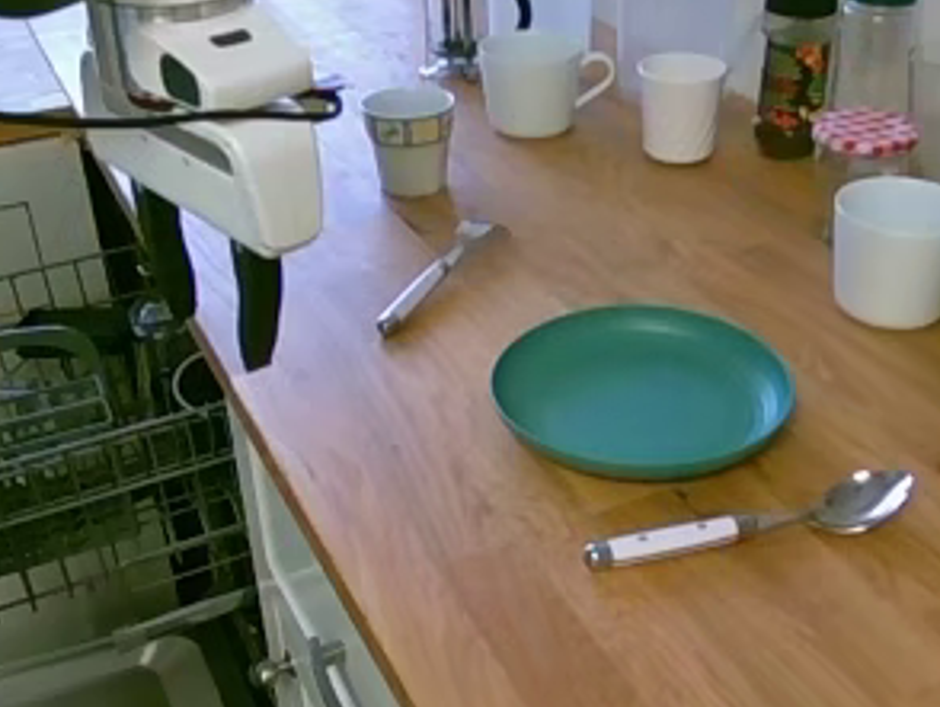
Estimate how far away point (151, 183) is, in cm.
72.8
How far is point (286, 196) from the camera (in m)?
0.652
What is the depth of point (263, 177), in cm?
63.9
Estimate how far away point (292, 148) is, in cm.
64.7
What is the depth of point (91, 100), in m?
0.746
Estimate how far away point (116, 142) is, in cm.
74.2
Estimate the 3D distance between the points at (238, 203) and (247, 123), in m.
0.046
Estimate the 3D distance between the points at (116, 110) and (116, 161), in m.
0.034
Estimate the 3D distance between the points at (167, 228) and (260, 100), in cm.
17.2
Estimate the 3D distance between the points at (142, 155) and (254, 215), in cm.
12.2
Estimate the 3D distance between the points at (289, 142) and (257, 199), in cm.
3.5
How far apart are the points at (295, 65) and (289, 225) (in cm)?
8.2
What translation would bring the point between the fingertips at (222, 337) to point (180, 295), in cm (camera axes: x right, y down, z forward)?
-3.0, -2.7, 1.4
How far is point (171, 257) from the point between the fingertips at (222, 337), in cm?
5.9
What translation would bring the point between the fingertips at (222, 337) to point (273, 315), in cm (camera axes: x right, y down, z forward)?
4.3, -1.1, -4.6
